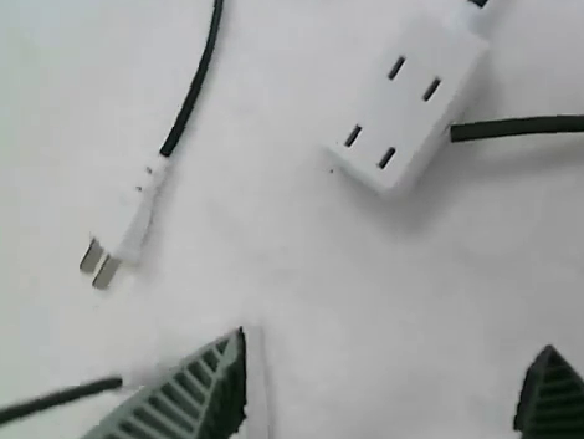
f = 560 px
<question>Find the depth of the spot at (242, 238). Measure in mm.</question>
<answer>204</answer>
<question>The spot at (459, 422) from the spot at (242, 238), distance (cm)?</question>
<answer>9.6</answer>
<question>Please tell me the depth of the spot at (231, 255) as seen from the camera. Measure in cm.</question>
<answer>20.6</answer>
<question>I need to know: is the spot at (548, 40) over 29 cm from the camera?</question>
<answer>No.</answer>
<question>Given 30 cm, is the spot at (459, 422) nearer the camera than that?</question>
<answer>Yes.</answer>
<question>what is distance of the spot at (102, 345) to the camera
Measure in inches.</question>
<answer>9.0</answer>
